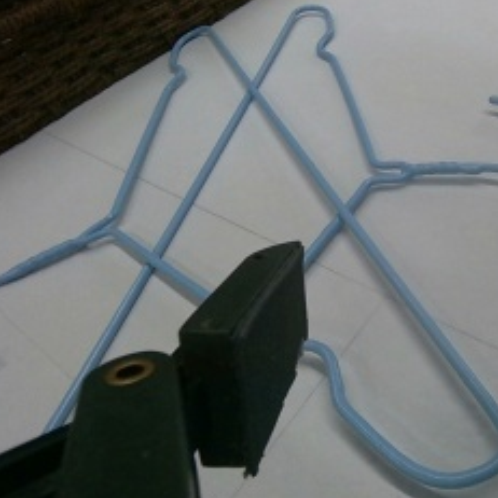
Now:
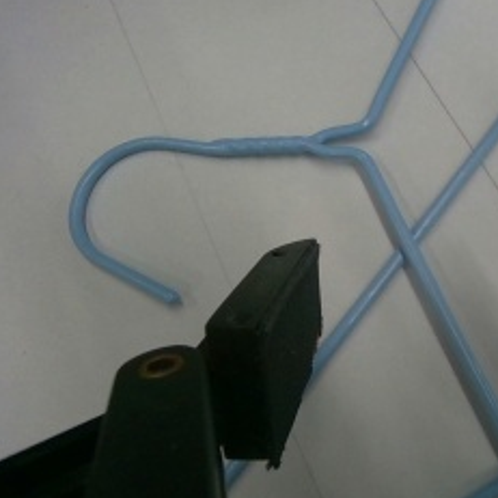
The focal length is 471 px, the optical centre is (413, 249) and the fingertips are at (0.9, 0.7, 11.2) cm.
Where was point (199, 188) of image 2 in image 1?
[0, 303]
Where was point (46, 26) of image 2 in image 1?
out of view
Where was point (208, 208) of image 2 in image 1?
[9, 310]
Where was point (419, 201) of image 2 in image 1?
[155, 237]
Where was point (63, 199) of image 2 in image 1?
out of view
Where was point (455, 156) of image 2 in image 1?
[174, 207]
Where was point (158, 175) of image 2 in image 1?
out of view
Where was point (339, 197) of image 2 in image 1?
[103, 260]
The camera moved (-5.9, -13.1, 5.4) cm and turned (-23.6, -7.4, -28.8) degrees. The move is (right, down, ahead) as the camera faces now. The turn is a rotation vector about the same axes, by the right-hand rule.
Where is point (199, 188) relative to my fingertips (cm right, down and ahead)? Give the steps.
Match in image 1: (0, 303)
Lens distortion: small
With the camera's turn undone = (0, 303) rotated by (23.6, 7.4, 28.8) degrees = (126, -85)
Parallax in y = -85 - 188 = -273 px
Pixels from centre = -85 - 249 = -334 px
Depth = (focal length * move down - pixels from centre * move ahead) / parallax = (471 * (-13.1) - (-334) * 5.4) / (-273) = (-6170.1 - (-1803.6)) / (-273) = -4366.5 / (-273) = 16.0 cm
Right of the camera = (x - centre x) * depth / focal length = (199 - 413) * 16.0 / 471 = -7.3 cm
Down from the camera = (y - centre y) * depth / focal length = (188 - 249) * 16.0 / 471 = -2.1 cm
Offset = (right, down, depth) - fingertips = (-7.3, -2.1, 16.0) - (0.9, 0.7, 11.2) = (-8.2, -2.8, 4.8) cm
Is that point where the fingertips would close? no
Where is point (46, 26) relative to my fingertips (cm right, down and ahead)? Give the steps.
Match in image 1: out of view, so can't triangulate
Estimated depth: about 18.1 cm
Right of the camera: about -14.3 cm
Down from the camera: about -8.7 cm
Offset = (right, down, depth) - fingertips = (-14.3, -8.7, 18.1) - (0.9, 0.7, 11.2) = (-15.2, -9.4, 6.9) cm
Is that point where the fingertips would close? no
